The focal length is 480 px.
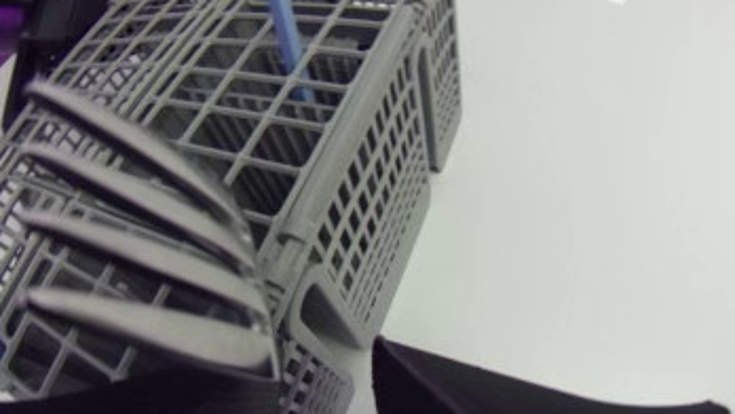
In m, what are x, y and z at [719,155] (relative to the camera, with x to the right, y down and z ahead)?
(0.206, -0.032, 0.225)

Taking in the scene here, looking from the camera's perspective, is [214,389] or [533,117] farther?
[533,117]

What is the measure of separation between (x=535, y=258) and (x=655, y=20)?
224 millimetres

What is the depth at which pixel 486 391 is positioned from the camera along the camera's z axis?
0.215ft

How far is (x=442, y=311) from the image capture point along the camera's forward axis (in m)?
0.212

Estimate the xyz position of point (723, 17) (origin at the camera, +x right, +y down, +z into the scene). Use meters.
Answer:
(0.286, -0.151, 0.283)

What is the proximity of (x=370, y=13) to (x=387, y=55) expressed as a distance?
0.90 inches

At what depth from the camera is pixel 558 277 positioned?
209 mm

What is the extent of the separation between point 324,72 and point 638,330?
173mm

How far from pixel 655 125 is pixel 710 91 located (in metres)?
0.062

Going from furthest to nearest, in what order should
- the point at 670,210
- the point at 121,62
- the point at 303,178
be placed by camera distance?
the point at 670,210 > the point at 121,62 > the point at 303,178

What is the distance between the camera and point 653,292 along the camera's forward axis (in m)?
0.195

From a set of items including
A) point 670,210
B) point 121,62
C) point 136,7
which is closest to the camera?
point 121,62

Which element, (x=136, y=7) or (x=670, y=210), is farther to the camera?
(x=670, y=210)

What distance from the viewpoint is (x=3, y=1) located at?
168 millimetres

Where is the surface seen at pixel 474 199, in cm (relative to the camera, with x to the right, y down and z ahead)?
(5.4, -0.4, 24.0)

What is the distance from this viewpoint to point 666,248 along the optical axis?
0.205 meters

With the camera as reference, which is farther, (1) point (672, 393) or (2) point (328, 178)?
(1) point (672, 393)

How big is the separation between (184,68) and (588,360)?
0.197 metres

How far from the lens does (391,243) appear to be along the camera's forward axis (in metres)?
0.190

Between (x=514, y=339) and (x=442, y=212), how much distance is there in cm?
7.3

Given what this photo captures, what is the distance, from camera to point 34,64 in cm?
19.1

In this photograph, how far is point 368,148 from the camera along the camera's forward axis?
0.142 metres
